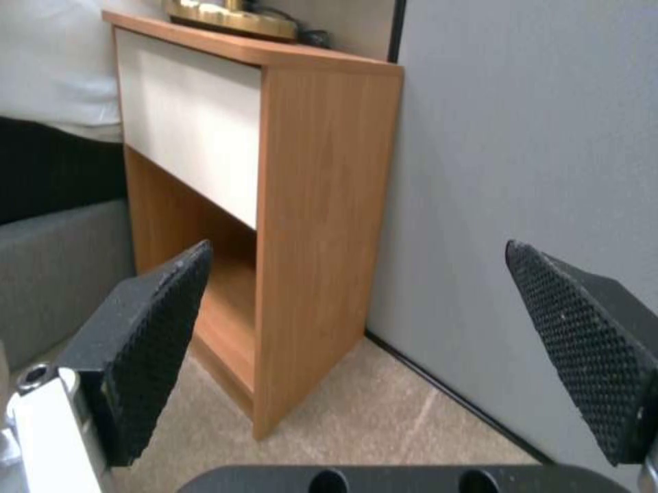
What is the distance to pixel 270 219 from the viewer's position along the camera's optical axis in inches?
15.37

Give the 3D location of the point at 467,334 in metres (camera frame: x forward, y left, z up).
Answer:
(0.609, -0.251, -0.122)

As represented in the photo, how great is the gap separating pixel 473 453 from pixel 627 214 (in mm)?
367

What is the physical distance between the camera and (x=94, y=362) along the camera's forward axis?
7.0 centimetres

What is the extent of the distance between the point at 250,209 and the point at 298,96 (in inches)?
4.56

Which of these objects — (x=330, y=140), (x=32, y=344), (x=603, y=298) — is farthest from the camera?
(x=32, y=344)

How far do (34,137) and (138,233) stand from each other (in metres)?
0.198

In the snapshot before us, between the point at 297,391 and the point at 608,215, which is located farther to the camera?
the point at 297,391

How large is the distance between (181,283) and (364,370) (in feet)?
2.046

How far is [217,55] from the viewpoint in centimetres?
38.5

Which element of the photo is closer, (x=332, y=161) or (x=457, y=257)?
(x=332, y=161)

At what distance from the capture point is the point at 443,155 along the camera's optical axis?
0.569 m

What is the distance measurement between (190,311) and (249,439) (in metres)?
0.496

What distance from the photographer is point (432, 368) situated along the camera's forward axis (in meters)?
0.668

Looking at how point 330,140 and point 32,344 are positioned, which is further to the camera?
point 32,344

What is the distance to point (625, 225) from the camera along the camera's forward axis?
1.462ft

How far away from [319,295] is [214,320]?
23.4 centimetres

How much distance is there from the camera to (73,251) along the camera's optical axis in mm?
602

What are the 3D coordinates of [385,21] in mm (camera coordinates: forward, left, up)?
(582, -97, 296)

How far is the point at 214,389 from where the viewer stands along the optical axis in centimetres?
59.9

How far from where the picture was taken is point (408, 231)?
0.637 meters

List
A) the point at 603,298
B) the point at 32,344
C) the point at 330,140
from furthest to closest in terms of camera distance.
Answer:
1. the point at 32,344
2. the point at 330,140
3. the point at 603,298

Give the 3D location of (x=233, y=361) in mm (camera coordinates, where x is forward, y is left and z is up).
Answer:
(576, 167, -150)
